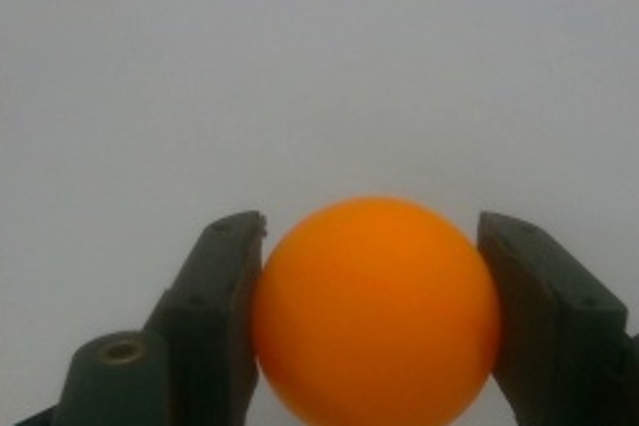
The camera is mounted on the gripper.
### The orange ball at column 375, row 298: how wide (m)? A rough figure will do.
0.04 m wide.

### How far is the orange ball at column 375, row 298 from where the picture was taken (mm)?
Maybe 76 mm.

